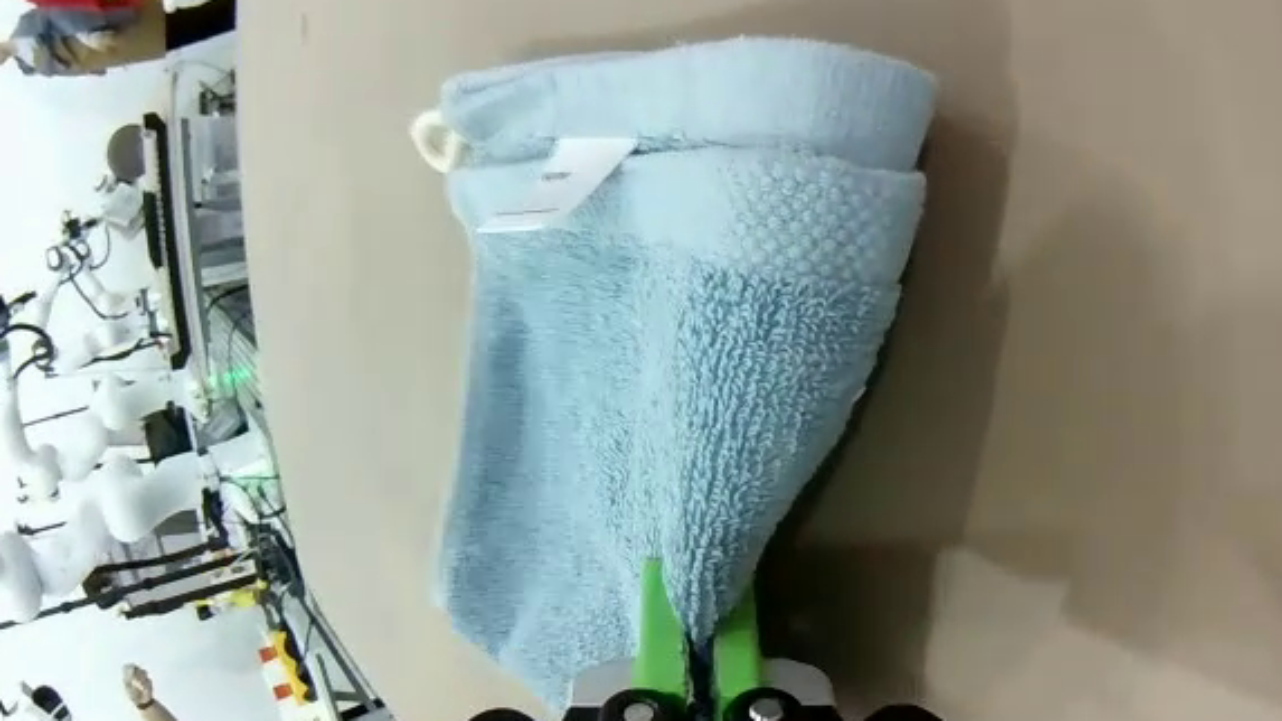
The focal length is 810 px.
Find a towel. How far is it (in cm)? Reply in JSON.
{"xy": [674, 343], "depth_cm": 13.5}
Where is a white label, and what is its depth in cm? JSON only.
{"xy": [580, 164], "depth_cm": 17.3}
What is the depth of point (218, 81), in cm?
302.3
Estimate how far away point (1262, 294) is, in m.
0.098
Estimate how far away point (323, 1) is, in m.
0.372
